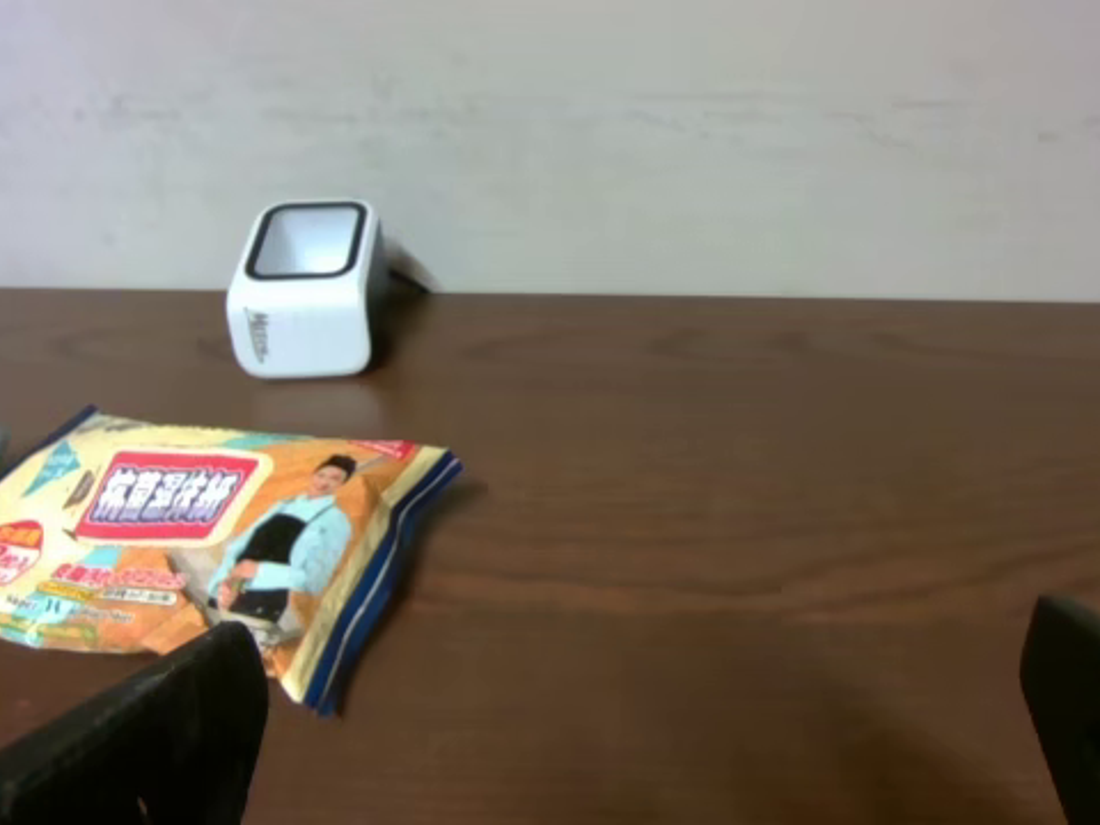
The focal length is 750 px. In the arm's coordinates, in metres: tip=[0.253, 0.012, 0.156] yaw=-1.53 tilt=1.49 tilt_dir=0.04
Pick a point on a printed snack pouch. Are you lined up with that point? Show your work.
Printed snack pouch: pixel (159, 530)
Spot straight below the gripper: below the image
Gap right in the image ~ -0.198 m
Gap up in the image ~ 0.177 m
Image right, in the arm's axes = (cos(yaw), sin(yaw)) = (cos(-1.53), sin(-1.53)) = (0.041, -0.999)
Image up, in the arm's axes = (-sin(yaw), cos(yaw)) = (0.999, 0.041)
Move = gap right * image right + gap up * image up = -0.198 * (0.041, -0.999) + 0.177 * (0.999, 0.041) = (0.169, 0.205) m
Goal = tip + move = (0.253, 0.012) + (0.169, 0.205) = (0.422, 0.217) m
Length of the move = sqrt(0.169**2 + 0.205**2) = 0.266 m
Lined up (within 0.02 m)? 0.266 >= 0.02, so no
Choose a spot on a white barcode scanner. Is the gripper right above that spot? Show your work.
White barcode scanner: pixel (310, 278)
Spot straight below the gripper: below the image
Gap right in the image ~ -0.206 m
Gap up in the image ~ 0.388 m
Image right, in the arm's axes = (cos(yaw), sin(yaw)) = (cos(-1.53), sin(-1.53)) = (0.041, -0.999)
Image up, in the arm's axes = (-sin(yaw), cos(yaw)) = (0.999, 0.041)
Move = gap right * image right + gap up * image up = -0.206 * (0.041, -0.999) + 0.388 * (0.999, 0.041) = (0.379, 0.222) m
Goal = tip + move = (0.253, 0.012) + (0.379, 0.222) = (0.632, 0.234) m
Length of the move = sqrt(0.379**2 + 0.222**2) = 0.439 m
Lined up (within 0.02 m)? 0.439 >= 0.02, so no
